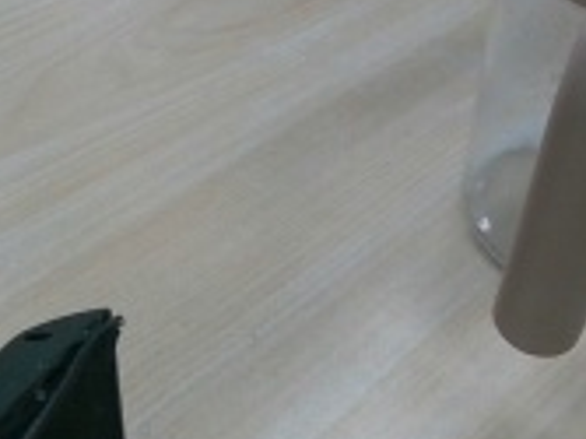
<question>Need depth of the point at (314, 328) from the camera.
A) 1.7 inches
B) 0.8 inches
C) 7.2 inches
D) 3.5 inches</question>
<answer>C</answer>
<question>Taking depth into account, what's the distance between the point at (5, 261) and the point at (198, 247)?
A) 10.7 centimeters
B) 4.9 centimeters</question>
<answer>B</answer>
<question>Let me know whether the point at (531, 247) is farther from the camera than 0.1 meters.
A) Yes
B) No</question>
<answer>A</answer>
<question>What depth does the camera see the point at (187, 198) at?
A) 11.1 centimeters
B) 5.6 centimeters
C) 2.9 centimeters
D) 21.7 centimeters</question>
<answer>D</answer>
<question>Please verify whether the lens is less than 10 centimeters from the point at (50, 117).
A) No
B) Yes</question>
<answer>A</answer>
